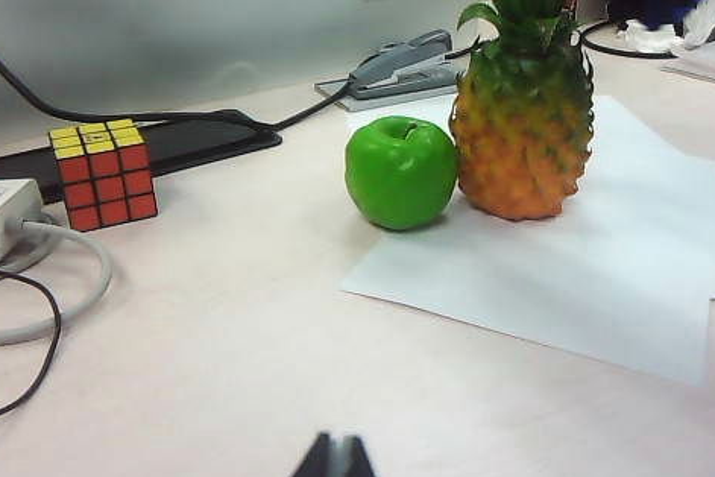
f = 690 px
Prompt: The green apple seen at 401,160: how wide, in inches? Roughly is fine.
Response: Looks like 3 in.

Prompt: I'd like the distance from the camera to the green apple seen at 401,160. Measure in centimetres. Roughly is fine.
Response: The camera is 45 cm from the green apple seen at 401,160.

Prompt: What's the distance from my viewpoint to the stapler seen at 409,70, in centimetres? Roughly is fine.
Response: Approximately 74 cm.

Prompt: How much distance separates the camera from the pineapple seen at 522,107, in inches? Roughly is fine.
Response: Close to 18 in.

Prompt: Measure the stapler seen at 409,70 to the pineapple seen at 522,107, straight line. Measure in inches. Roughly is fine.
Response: Somewhere around 12 in.

